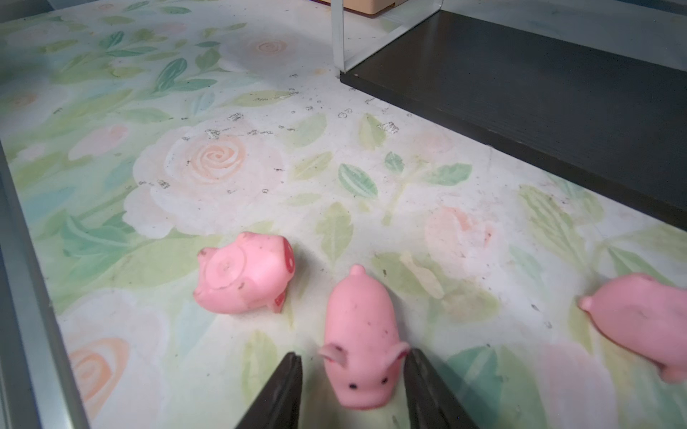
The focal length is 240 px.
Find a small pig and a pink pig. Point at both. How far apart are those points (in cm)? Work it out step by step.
Small pig: pixel (247, 271), depth: about 9.9 cm
Pink pig: pixel (626, 302), depth: about 10.2 cm
Offset in the image plane: about 16.0 cm
Depth offset = 10.2 - 9.9 = 0.3 cm
Total distance = sqrt(offset in the image plane^2 + depth offset^2) = sqrt(16.0^2 + 0.3^2) = 16.0 cm
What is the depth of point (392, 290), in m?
0.125
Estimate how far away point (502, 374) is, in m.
0.105
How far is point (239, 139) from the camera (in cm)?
18.9
